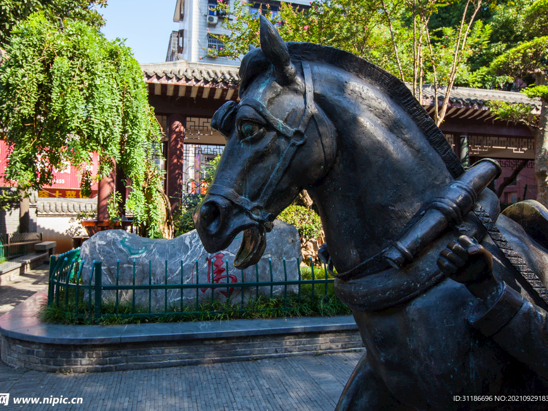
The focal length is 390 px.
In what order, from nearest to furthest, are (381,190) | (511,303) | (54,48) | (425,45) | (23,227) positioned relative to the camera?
(511,303), (381,190), (54,48), (425,45), (23,227)

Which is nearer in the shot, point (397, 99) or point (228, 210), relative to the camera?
point (228, 210)

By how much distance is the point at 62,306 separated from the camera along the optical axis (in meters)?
4.95

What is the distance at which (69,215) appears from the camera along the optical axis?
1715 centimetres

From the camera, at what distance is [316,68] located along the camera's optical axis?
4.38 ft

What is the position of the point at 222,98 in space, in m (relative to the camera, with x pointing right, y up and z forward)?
(-1.19, 2.49, 9.04)

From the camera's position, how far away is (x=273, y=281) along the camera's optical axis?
5.24 metres

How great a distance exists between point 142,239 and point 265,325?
7.97 ft

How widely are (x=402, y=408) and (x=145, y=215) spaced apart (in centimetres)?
538

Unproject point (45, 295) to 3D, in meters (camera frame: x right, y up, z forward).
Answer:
(-3.53, -1.39, 5.99)

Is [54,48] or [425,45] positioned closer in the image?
[54,48]

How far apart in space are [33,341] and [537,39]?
10697 mm

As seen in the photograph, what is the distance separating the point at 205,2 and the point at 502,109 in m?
28.5

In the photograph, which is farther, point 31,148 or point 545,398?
point 31,148

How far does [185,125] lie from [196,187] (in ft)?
6.21

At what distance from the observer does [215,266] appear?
5272 mm

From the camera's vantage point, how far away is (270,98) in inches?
48.6

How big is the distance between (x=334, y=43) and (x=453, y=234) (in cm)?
760

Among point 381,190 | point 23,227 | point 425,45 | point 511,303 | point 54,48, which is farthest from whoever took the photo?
point 23,227

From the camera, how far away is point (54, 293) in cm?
523

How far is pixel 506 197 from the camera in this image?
66.7 ft

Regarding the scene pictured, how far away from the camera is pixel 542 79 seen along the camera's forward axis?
961 centimetres

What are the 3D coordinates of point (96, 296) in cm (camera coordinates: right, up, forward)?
(-211, -108, 462)
